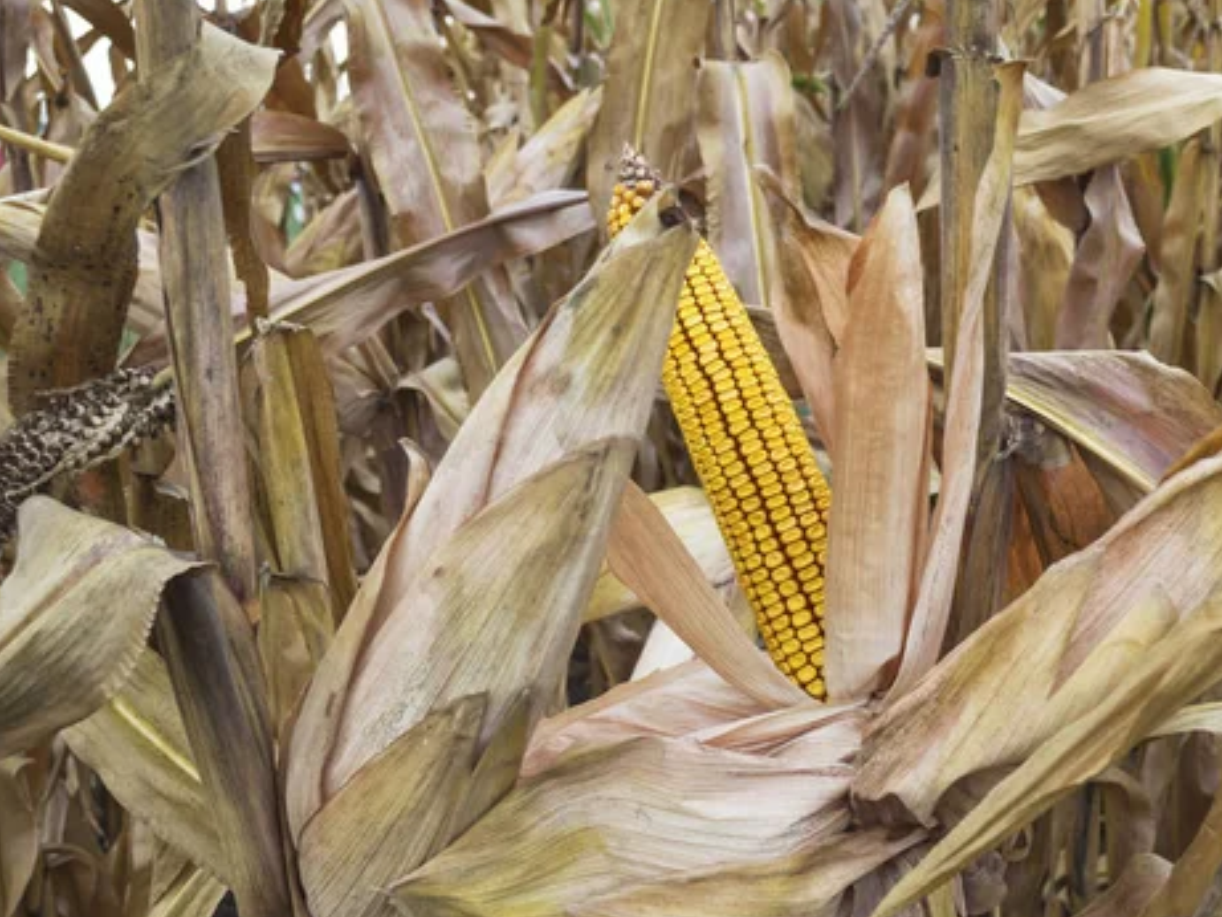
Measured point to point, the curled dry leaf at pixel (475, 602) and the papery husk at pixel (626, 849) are 9.3 centimetres apart.
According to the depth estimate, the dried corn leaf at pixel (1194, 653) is 65.9 centimetres from the camera.
